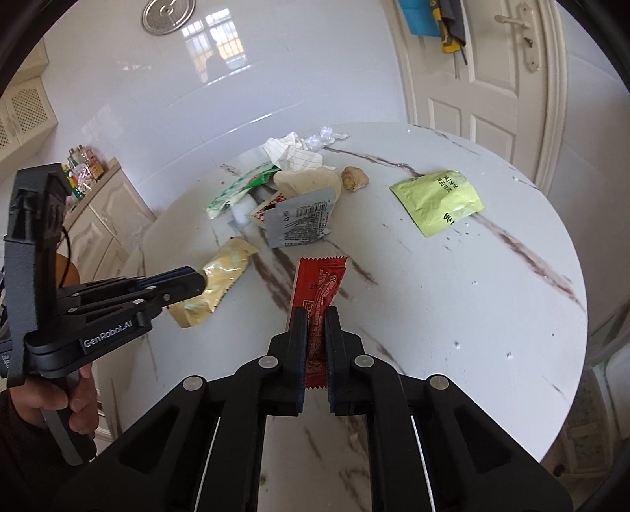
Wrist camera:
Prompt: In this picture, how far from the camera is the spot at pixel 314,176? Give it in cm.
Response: 23.5

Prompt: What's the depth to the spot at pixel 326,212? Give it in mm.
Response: 193

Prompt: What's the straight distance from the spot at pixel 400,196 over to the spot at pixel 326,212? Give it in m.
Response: 0.080

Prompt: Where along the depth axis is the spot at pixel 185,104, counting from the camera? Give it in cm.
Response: 97.1

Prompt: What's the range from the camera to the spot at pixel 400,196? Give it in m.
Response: 0.218

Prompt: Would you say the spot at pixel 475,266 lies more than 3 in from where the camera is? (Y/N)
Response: Y

